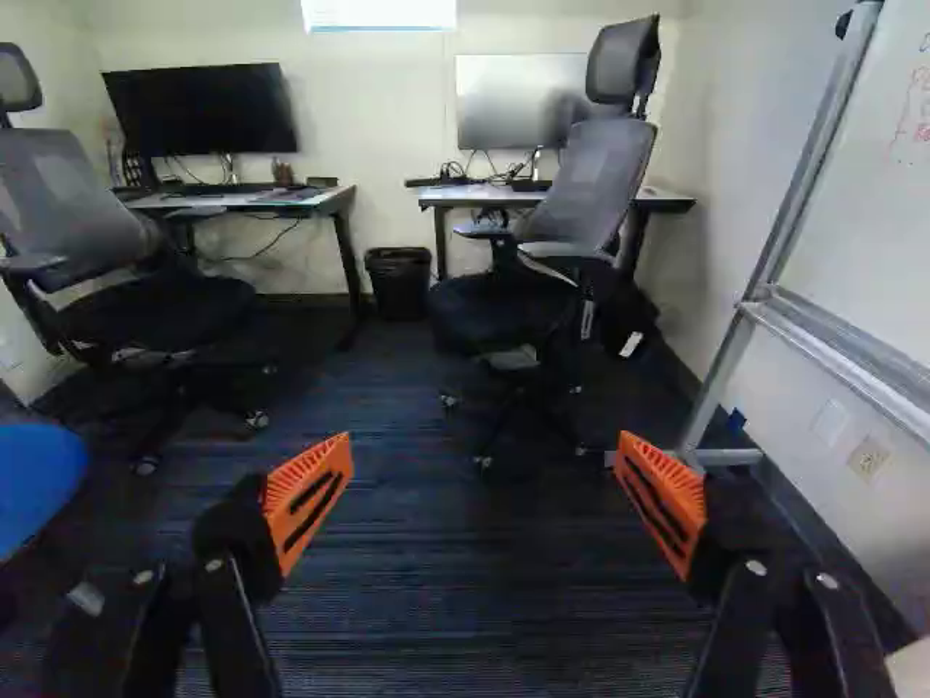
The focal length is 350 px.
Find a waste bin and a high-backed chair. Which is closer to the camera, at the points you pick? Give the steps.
Waste bin: at (397, 284), depth ≈ 203.8 cm
High-backed chair: at (584, 189), depth ≈ 99.9 cm
Compare the depths: 99.9 < 203.8
Closer: high-backed chair
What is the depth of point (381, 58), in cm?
162.9
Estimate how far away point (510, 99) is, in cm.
164.4
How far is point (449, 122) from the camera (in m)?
1.790
